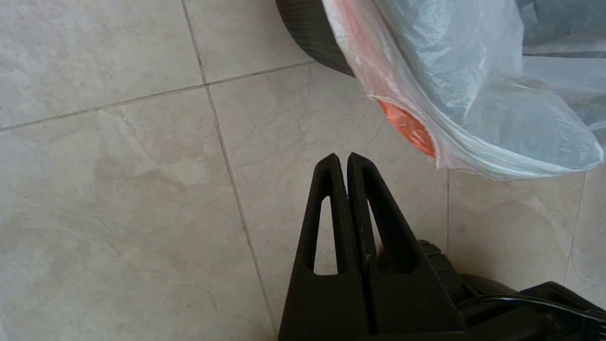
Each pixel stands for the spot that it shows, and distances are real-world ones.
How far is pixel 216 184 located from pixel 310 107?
14.1cm

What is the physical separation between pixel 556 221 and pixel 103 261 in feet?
2.460

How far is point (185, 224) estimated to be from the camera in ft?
1.381

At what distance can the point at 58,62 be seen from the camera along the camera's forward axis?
0.336 meters

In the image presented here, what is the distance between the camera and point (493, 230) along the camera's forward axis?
0.614 metres

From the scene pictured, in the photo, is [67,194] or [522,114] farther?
[67,194]

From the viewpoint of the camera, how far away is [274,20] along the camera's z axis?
38.2 centimetres

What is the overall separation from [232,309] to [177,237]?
131mm

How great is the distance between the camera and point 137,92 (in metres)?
0.363

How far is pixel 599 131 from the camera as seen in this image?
0.200 m

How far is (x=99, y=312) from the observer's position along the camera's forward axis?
1.378 ft

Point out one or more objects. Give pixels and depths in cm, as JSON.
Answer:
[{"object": "bag", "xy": [457, 60], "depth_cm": 14.3}]

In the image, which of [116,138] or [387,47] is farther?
[116,138]

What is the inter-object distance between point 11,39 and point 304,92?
0.892 ft

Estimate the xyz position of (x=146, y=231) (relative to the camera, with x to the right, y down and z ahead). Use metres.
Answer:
(-0.177, 0.069, 0.408)

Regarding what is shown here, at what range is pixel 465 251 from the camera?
1.979 ft

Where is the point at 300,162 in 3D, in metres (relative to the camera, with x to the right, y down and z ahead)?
(-0.004, -0.009, 0.444)
